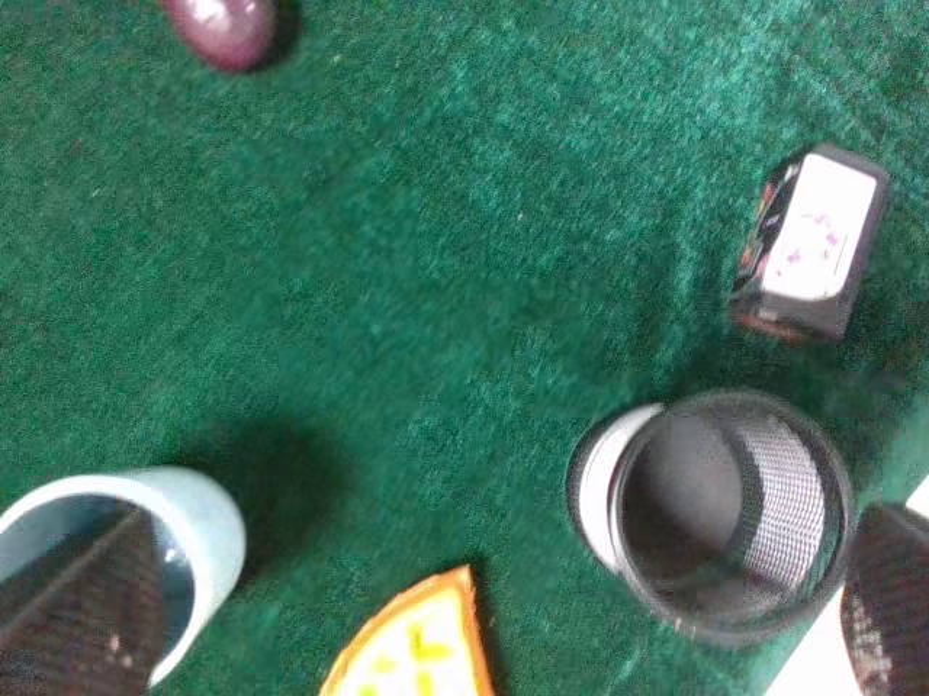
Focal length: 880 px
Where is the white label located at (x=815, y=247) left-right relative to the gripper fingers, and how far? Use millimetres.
Right 143 millimetres.
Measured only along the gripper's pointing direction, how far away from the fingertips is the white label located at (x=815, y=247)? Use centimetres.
26.1 centimetres.
